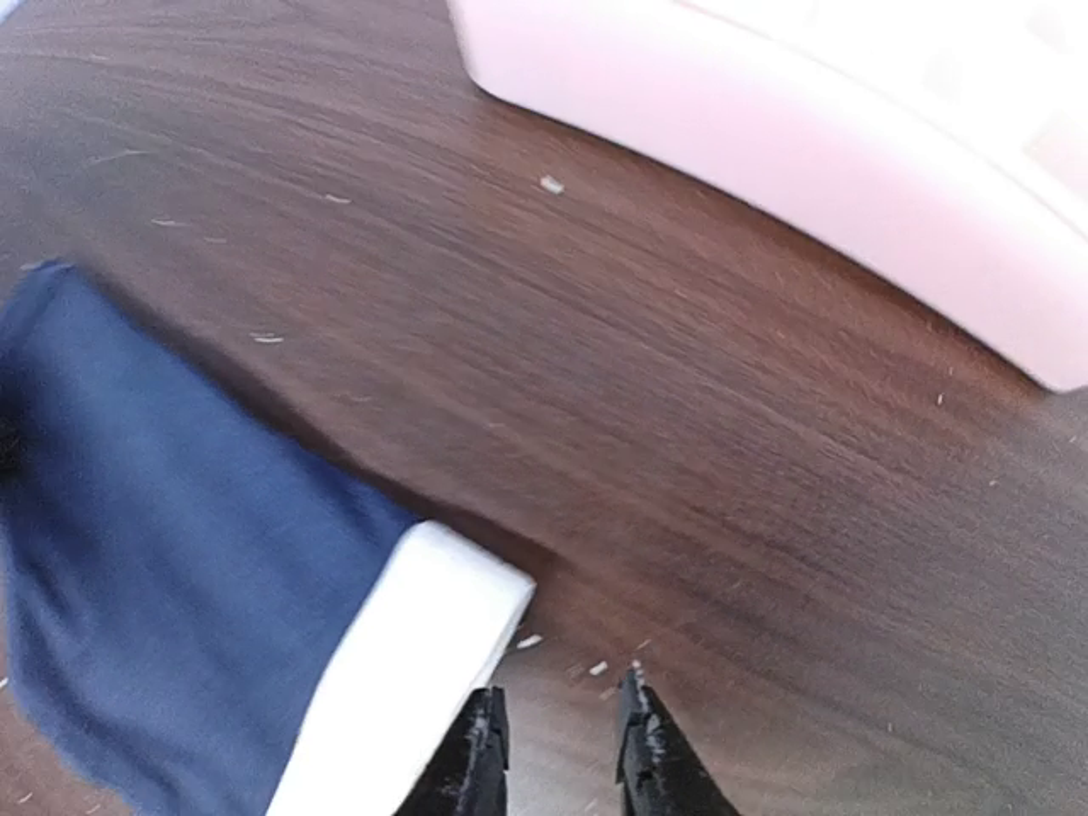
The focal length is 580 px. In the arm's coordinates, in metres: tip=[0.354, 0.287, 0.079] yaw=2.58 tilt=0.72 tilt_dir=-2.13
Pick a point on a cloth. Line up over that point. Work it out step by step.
Cloth: at (232, 616)
Going straight down, the gripper lands at: (562, 662)
Error right in the picture ≈ -0.097 m
Error up in the picture ≈ 0.010 m
Picture right, in the arm's axes = (cos(yaw), sin(yaw)) = (cos(2.58), sin(2.58)) = (-0.846, 0.533)
Picture up, in the arm's axes = (-sin(yaw), cos(yaw)) = (-0.533, -0.846)
Move = error right × picture right + error up × picture up = -0.097 × (-0.846, 0.533) + 0.010 × (-0.533, -0.846) = (0.077, -0.060) m
Target = tip + move = (0.354, 0.287) + (0.077, -0.060) = (0.431, 0.227) m
Distance to move = √(0.077² + (-0.060)²) = 0.098 m
Already lined up (within 0.02 m)? 0.098 ≥ 0.02, so no
